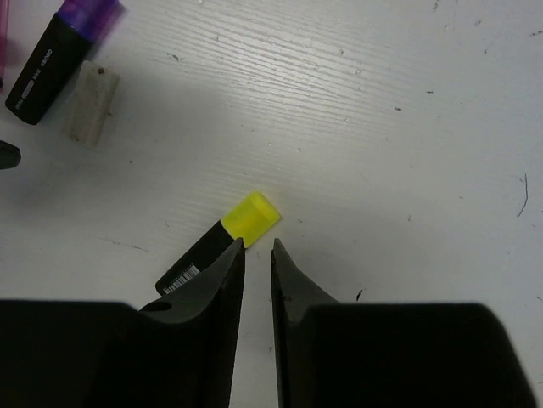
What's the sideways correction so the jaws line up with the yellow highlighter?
5mm left.

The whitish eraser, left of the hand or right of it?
Left.

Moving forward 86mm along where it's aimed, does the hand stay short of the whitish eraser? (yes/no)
Yes.

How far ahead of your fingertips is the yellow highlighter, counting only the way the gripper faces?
56mm.

